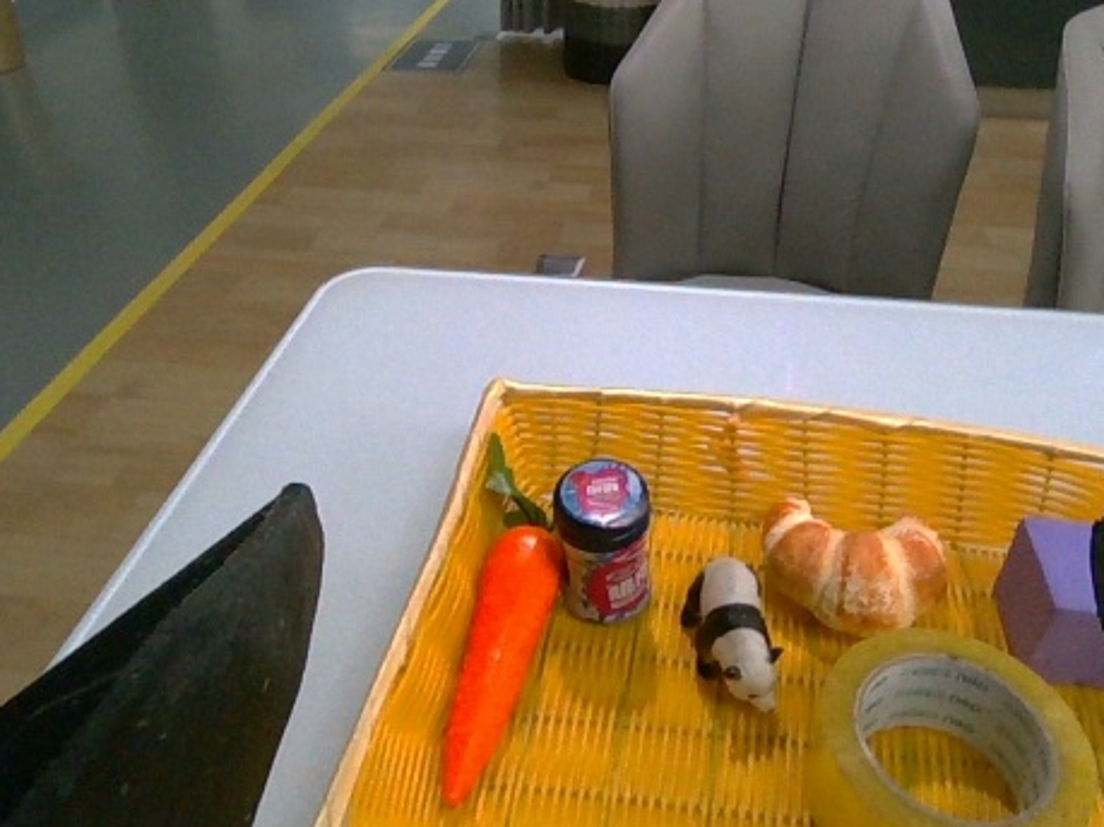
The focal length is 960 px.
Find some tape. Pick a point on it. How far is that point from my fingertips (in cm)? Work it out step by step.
Where the fingertips would meet: pixel (693, 525), depth ≈ 10.2 cm
Tape: pixel (939, 681), depth ≈ 43.2 cm
Ahead = object depth − fingertip depth = 43.2 − 10.2 = 33.0 cm
Right of the fingertips ≈ 14.0 cm
Down from the fingertips ≈ 14.0 cm
Distance = √(ahead² + right² + down²) = √(33.0² + 14.0² + 14.0²) = 38.5 cm
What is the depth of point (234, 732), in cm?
8.2
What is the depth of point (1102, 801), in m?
0.423
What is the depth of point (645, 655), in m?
0.483
